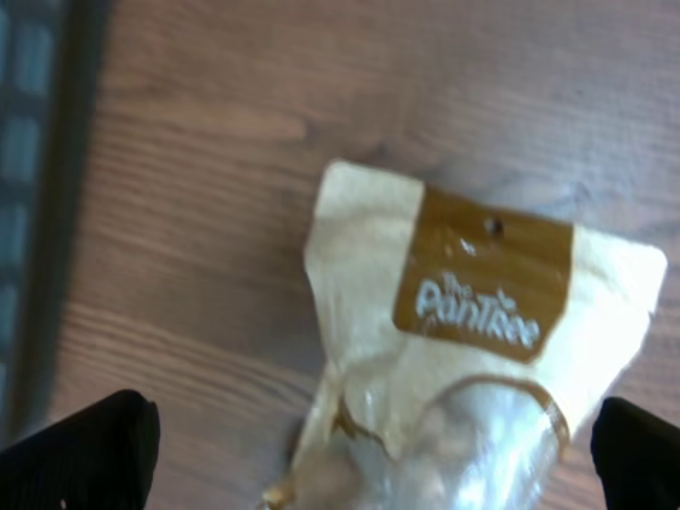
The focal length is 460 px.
how far is the packet away from the gripper tips
(Unit: cm)
=> About 10.2 centimeters straight-line.
